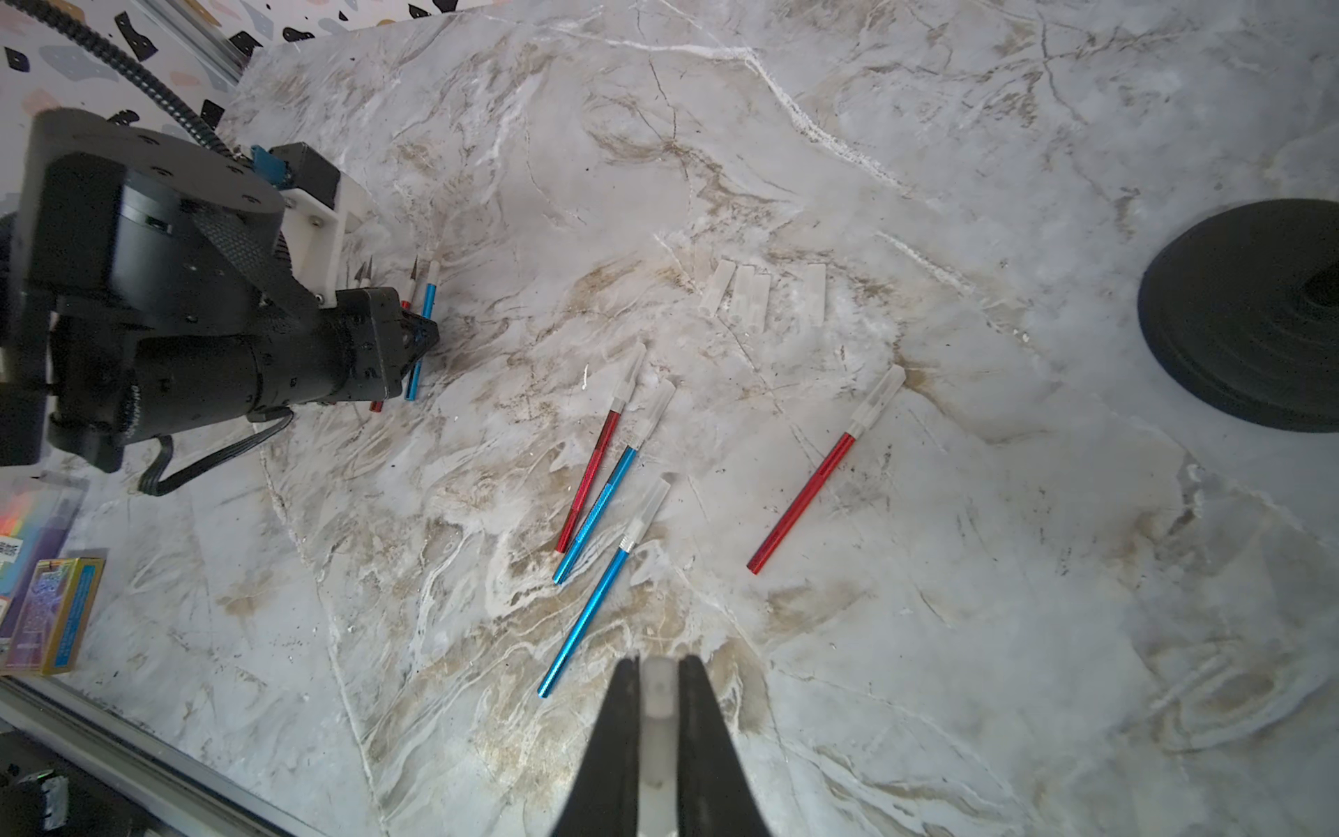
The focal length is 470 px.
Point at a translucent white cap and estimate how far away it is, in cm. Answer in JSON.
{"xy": [867, 413], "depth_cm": 27.4}
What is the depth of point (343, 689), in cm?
32.8
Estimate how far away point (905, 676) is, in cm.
24.0
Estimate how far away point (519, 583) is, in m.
0.313
